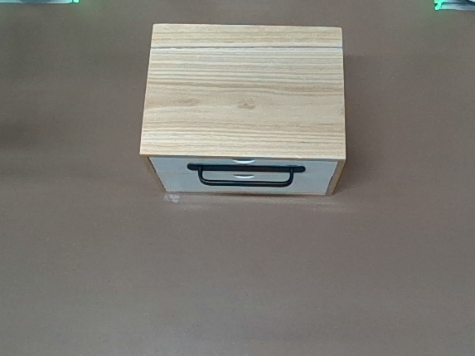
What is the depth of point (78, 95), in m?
1.187
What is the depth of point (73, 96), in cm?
118.5
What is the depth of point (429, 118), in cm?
116.4
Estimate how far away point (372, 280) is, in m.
1.052
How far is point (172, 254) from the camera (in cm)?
106.9
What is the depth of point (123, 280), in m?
1.055
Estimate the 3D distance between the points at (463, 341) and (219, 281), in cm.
47.4
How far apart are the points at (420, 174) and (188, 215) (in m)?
0.487
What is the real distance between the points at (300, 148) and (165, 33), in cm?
32.8
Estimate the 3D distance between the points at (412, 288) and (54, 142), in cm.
79.3
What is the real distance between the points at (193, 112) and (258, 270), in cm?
33.9
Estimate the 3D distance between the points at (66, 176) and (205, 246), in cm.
32.8
